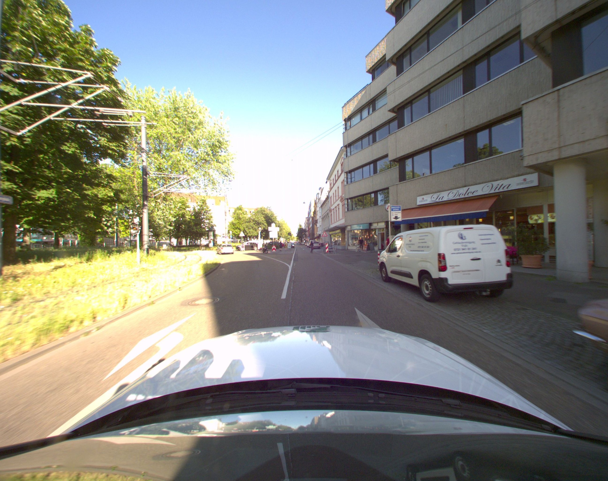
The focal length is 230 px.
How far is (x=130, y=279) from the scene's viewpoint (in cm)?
942

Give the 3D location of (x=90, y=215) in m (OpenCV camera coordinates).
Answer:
(-12.16, -1.32, 12.72)

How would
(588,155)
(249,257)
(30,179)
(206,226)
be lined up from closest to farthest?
(588,155) < (30,179) < (249,257) < (206,226)

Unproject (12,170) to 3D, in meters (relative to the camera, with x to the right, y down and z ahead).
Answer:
(-10.85, -2.48, 8.34)

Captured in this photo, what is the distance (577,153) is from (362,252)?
62.3 ft

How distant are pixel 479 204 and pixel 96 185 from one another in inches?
871

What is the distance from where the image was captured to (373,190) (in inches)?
1135

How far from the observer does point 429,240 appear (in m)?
5.58

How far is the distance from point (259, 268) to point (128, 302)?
7.67 metres

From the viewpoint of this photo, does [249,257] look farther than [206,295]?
Yes

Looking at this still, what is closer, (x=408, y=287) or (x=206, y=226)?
(x=408, y=287)

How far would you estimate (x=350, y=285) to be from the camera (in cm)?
759

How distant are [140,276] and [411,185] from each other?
55.4 feet

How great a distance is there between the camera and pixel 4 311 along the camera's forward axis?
5.25 m

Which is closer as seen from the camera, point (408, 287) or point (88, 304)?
point (88, 304)

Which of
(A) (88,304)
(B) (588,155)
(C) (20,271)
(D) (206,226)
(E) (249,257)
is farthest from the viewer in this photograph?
(D) (206,226)

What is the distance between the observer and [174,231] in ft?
190

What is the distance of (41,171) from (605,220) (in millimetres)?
23598

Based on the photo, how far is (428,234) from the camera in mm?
5666

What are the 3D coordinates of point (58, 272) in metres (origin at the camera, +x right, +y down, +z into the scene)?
(-9.80, 1.29, 8.92)

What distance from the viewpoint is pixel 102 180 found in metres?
13.4

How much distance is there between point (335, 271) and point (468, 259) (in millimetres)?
6400

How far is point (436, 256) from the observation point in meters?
5.27
